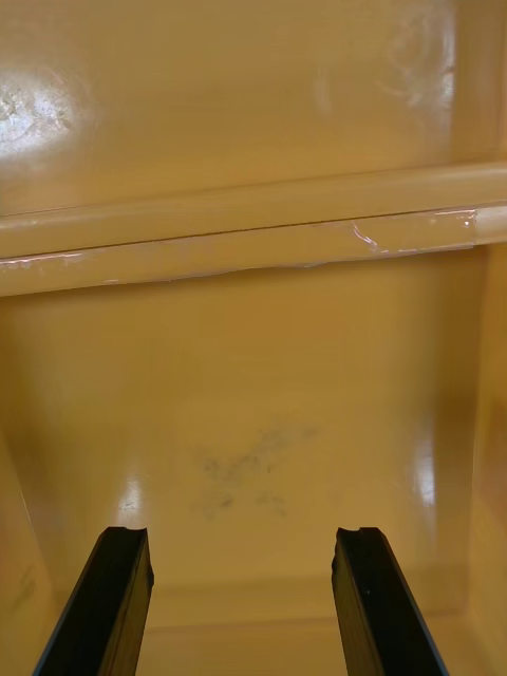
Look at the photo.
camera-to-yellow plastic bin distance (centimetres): 17
